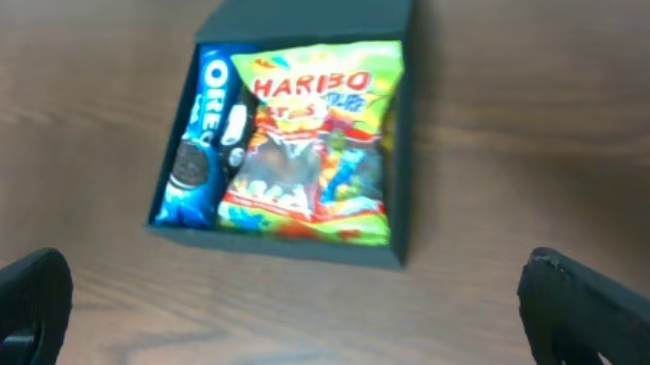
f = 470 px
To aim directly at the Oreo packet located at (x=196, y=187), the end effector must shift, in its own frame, down.
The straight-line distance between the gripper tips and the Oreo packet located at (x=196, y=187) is 28 centimeters.
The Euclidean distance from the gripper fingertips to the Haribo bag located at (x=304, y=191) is 25 centimeters.
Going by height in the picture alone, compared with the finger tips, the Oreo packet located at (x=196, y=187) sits higher.
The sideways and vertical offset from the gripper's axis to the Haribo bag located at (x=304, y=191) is 1 centimeter to the right and 12 centimeters down.
